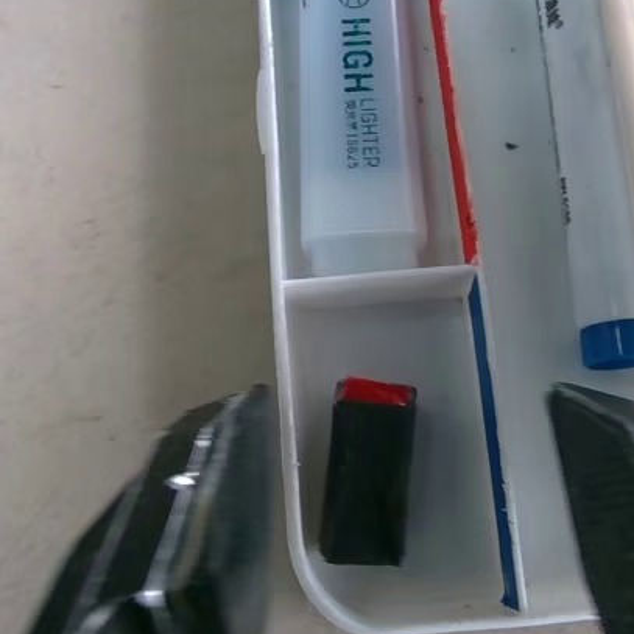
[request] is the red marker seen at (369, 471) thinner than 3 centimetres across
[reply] Yes.
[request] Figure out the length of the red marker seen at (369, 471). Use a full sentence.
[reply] The span of the red marker seen at (369, 471) along its longest direction is 3.2 centimetres.
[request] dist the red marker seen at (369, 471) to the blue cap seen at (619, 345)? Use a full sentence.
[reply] The Euclidean distance from the red marker seen at (369, 471) to the blue cap seen at (619, 345) measures 5.1 centimetres.
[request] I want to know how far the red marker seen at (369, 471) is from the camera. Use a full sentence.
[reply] In camera coordinates, the red marker seen at (369, 471) has a depth of 10.7 centimetres.
